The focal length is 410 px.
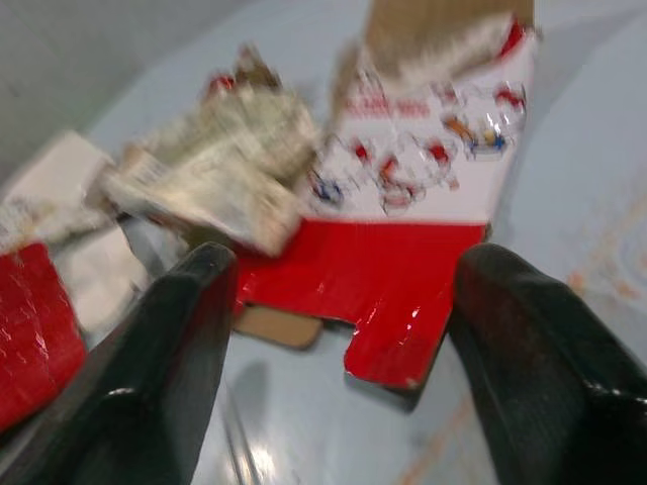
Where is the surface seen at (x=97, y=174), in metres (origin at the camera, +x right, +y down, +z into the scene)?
(-0.192, -0.056, 0.345)

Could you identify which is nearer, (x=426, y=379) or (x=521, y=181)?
(x=426, y=379)

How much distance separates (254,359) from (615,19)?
19.6cm

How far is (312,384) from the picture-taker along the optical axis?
122mm

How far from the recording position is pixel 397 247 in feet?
0.441

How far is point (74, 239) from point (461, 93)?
245 mm

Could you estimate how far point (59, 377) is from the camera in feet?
0.607

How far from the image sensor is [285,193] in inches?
6.36

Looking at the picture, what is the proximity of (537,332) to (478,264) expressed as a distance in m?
0.029

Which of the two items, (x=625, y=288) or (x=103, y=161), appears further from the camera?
(x=103, y=161)

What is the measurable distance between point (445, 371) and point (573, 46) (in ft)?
0.488

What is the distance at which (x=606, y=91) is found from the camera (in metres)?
0.142

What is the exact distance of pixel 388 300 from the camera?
4.80 inches

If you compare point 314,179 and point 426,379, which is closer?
point 426,379

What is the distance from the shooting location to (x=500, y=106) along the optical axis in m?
0.156

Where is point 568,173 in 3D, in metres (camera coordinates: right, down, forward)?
(0.077, -0.021, 0.127)

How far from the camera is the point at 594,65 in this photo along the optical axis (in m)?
0.154
